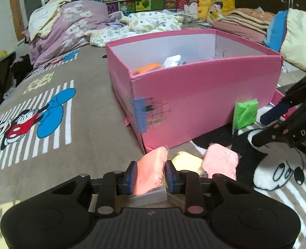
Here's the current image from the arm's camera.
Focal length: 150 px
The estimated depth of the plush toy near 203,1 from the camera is 130.0 cm.
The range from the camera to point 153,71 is 12.5 cm.
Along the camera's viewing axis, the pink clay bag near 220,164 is 15.5 cm out.
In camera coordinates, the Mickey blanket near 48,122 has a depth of 26.8 cm.
